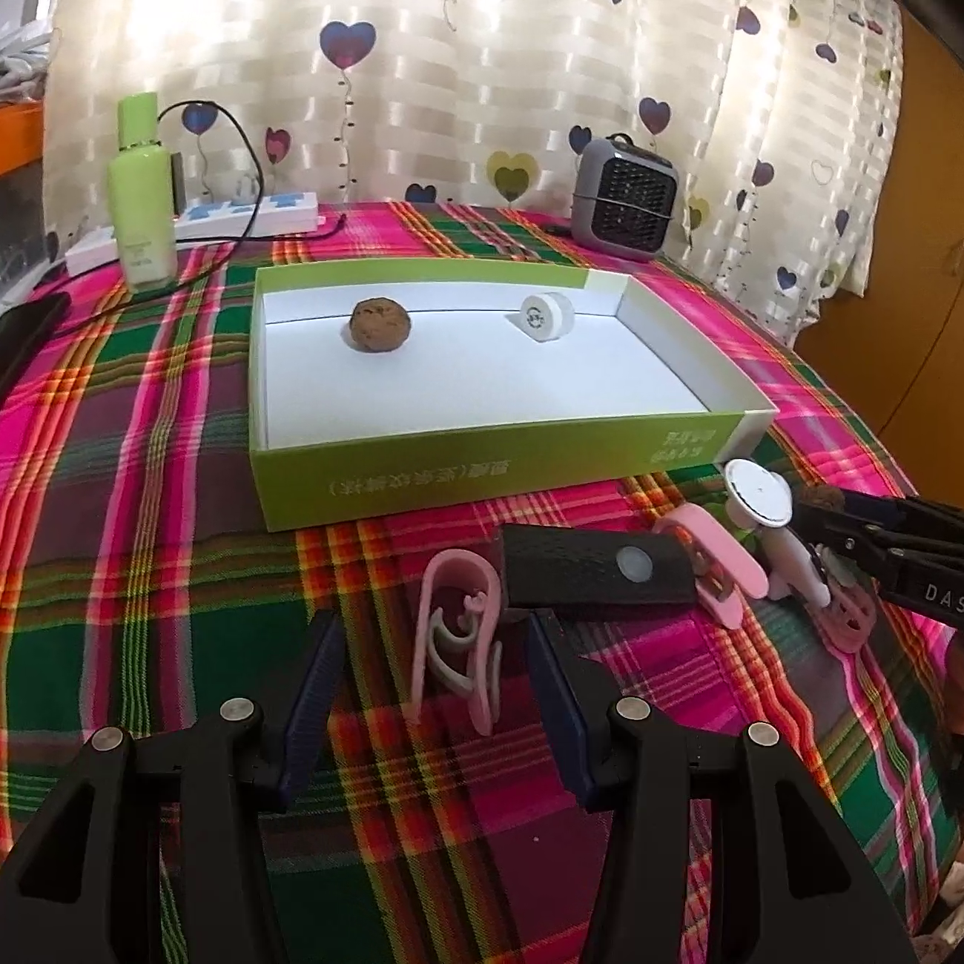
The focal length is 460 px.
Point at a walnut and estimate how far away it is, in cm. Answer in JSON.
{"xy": [382, 325], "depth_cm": 20.3}
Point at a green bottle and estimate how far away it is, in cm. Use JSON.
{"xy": [141, 201], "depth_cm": 21.0}
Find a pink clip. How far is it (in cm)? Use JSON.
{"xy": [460, 631], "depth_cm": 12.3}
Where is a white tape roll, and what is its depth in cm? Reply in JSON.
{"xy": [546, 317], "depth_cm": 23.0}
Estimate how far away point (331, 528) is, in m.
0.15
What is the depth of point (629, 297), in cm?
26.9
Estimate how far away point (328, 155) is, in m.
0.41
